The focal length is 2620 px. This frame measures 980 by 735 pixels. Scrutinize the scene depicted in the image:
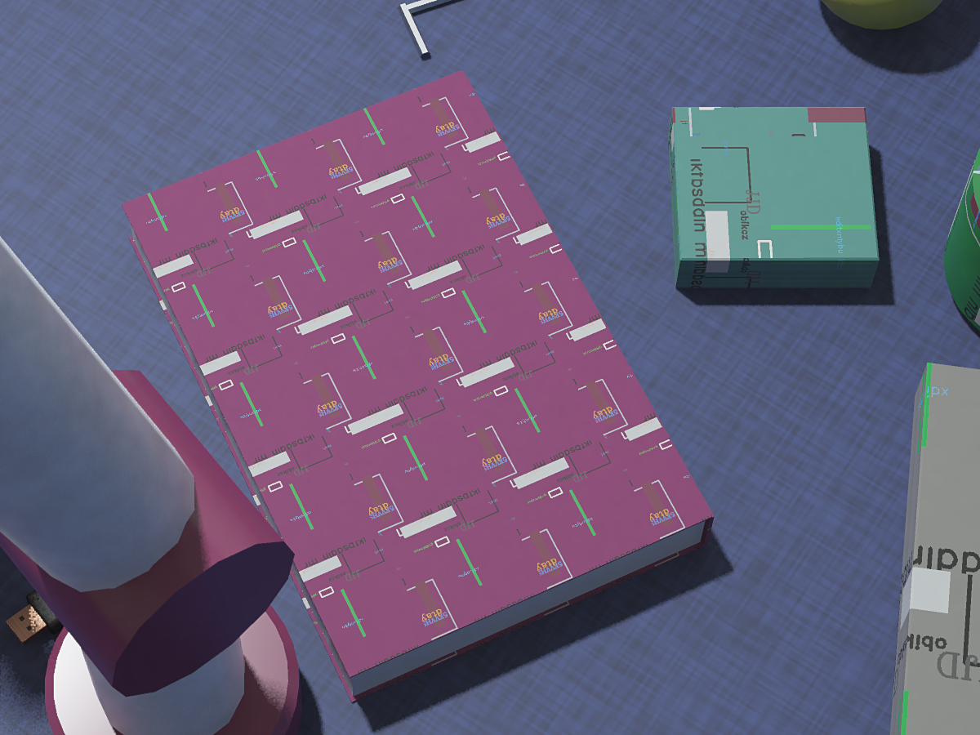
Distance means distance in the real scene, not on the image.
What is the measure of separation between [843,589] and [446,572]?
165 mm

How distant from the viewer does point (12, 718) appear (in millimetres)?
1037

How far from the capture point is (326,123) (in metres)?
1.13

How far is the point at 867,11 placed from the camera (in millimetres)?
1157

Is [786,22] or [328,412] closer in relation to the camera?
[328,412]

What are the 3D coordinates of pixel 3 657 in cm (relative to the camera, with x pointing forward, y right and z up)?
(104.9, -19.5, -11.6)

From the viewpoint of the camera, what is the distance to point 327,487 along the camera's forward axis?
1.05m

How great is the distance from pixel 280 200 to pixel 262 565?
0.28m

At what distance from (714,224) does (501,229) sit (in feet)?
0.30

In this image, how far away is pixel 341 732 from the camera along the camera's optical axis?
103.7 centimetres

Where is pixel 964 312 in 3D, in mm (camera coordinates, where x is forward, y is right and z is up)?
(1119, 203, 24)

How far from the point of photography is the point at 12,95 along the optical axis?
1168mm

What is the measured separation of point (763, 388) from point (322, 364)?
0.617ft

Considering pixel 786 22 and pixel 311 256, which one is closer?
pixel 311 256

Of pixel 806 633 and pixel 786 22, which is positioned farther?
pixel 786 22

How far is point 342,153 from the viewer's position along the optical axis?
3.685 ft

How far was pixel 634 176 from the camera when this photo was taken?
1155 mm
